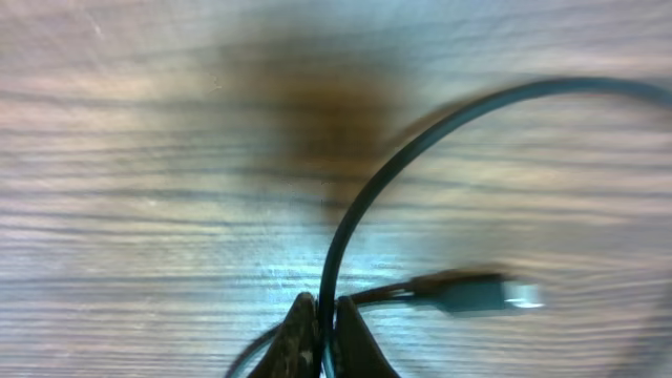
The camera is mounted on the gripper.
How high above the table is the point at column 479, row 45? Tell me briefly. It's 0.000 m up.
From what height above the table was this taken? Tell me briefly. It's 0.109 m up.
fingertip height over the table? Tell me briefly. The drop is 0.030 m.
